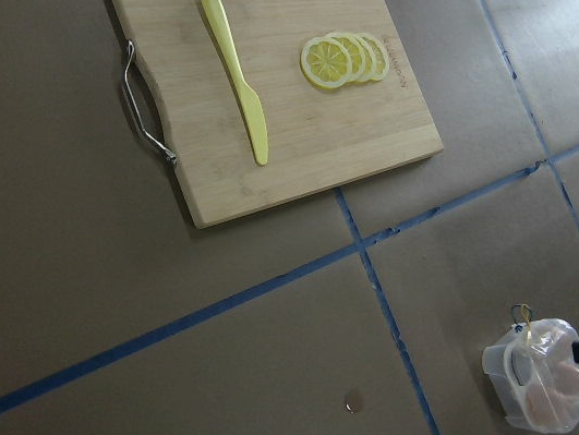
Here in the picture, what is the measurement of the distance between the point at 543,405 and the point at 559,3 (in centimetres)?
69.7

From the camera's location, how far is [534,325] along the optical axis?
589 millimetres

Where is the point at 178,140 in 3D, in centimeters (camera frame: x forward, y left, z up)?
(43.8, 9.6, 6.7)

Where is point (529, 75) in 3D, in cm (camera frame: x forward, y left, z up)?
(77.4, -36.8, 21.8)

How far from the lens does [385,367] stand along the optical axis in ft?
1.667

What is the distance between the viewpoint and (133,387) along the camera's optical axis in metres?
0.387

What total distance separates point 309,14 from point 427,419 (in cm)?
44.4

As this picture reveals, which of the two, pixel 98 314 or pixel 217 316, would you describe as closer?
pixel 98 314

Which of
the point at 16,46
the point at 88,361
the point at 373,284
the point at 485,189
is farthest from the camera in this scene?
the point at 485,189

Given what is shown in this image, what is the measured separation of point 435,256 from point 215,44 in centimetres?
33.3

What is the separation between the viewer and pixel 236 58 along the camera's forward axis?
0.484 metres

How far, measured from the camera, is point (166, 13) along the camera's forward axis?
46.3 centimetres

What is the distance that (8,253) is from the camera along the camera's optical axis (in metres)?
0.365

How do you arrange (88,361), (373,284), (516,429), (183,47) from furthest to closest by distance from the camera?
(516,429) > (373,284) > (183,47) > (88,361)

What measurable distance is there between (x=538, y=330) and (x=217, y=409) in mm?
379

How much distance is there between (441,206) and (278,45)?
0.875ft

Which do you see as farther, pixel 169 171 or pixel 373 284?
pixel 373 284

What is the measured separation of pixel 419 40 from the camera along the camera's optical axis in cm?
66.0

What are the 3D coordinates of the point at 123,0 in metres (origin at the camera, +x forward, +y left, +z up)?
(0.445, 0.147, 0.193)

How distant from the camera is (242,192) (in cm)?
45.7

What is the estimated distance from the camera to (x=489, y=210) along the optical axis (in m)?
0.648

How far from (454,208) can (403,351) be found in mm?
192

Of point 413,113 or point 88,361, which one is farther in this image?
point 413,113
